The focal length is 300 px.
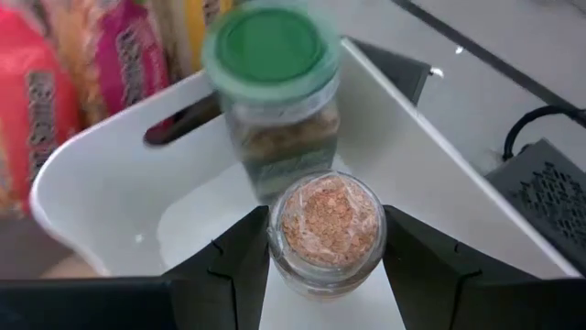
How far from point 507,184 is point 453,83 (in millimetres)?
932

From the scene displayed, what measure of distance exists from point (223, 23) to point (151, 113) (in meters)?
0.05

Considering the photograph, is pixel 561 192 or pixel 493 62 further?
pixel 493 62

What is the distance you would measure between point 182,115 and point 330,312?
0.420ft

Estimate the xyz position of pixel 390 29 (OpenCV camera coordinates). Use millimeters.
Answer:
(450, -641, 1379)

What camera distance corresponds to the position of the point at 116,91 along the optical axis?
11.4 cm

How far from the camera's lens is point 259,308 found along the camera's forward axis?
0.08 meters

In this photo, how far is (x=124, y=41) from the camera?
10.2 cm

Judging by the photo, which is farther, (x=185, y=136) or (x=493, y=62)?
(x=493, y=62)

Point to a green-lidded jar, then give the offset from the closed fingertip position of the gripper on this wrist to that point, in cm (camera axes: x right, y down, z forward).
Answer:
(271,49), offset (-1.8, -5.4, -1.9)

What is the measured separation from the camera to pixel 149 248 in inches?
6.49

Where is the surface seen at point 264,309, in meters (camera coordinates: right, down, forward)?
(-0.016, 0.078, 0.160)

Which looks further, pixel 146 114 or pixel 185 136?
pixel 185 136

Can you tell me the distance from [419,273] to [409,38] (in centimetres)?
151.1

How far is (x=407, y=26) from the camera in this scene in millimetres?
1390

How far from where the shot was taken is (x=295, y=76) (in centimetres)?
8.6

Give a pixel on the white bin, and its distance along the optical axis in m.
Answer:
(92, 192), 0.123 m

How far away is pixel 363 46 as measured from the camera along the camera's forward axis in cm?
69.7

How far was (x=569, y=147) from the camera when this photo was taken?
3.501 ft
